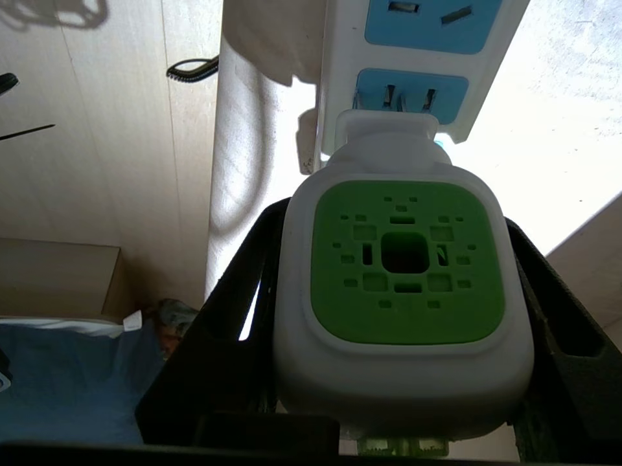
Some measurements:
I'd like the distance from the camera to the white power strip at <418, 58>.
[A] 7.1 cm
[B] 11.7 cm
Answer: [B] 11.7 cm
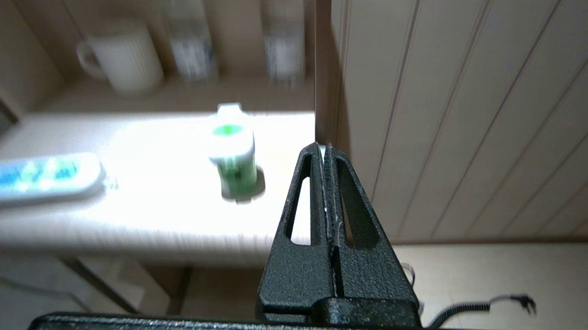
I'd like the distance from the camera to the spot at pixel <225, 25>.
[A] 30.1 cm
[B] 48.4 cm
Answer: [B] 48.4 cm
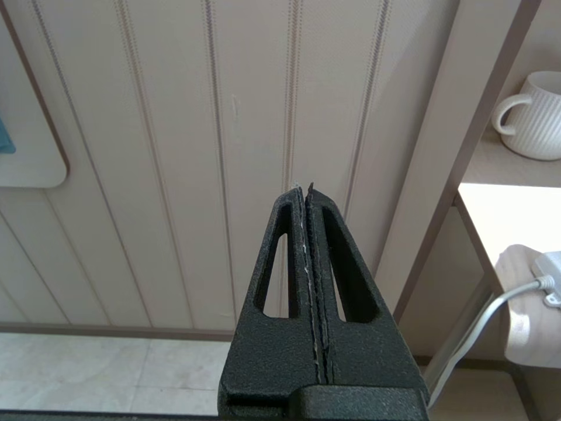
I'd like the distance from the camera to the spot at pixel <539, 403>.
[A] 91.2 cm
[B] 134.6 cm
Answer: [A] 91.2 cm
